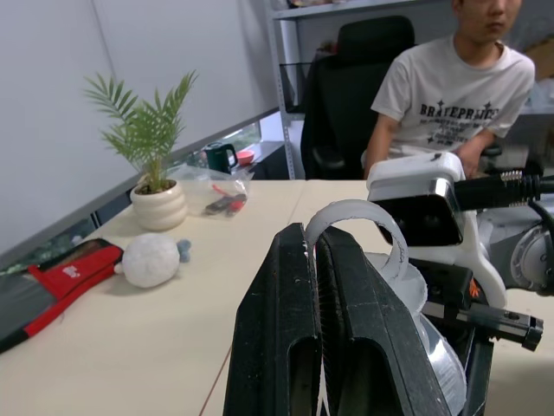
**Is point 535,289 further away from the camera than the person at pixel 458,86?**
no

